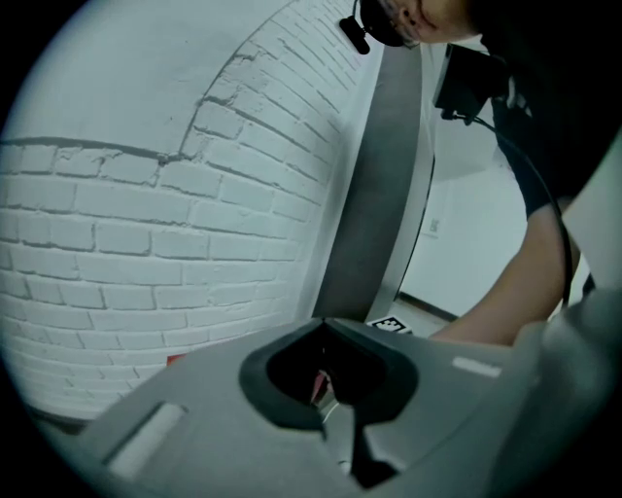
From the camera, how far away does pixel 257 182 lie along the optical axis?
306 millimetres

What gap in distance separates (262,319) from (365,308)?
1.088ft

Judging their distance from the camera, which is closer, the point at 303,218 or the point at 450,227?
the point at 303,218

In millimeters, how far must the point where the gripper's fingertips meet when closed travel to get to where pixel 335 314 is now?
436

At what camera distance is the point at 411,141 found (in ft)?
1.121

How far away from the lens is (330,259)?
0.522 metres

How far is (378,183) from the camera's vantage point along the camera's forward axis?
41.6 centimetres

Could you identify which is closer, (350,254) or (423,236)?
(350,254)

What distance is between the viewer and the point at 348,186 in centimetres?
48.1

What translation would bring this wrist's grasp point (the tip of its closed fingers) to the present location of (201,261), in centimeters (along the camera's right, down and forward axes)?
(-25.3, -2.6, 16.0)

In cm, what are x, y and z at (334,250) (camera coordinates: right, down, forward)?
(6.9, 0.7, 51.3)

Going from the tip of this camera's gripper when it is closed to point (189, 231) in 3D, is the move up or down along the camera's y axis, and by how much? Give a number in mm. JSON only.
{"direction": "up", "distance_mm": 86}

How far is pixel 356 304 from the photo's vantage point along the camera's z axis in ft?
1.483

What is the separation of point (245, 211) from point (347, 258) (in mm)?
336

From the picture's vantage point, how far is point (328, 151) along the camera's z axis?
0.411 meters

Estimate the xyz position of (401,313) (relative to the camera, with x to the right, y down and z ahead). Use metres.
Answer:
(1.515, 1.144, 2.236)

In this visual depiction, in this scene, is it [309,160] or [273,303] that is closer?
[309,160]

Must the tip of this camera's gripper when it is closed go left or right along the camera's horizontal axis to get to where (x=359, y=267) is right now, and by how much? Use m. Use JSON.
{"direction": "right", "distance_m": 0.131}

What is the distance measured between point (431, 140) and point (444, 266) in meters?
2.481

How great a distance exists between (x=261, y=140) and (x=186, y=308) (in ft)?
1.392

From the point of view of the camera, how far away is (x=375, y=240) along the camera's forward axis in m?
0.421

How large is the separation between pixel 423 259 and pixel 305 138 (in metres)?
2.859

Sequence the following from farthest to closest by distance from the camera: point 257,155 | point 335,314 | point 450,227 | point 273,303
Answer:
1. point 450,227
2. point 335,314
3. point 273,303
4. point 257,155

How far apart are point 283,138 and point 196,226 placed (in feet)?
0.927

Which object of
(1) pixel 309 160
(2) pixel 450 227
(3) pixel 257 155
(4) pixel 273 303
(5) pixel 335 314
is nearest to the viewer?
(3) pixel 257 155

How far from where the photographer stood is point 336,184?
0.461 meters

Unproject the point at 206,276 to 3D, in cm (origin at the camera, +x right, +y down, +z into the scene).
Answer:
(-24.5, 6.4, 28.5)
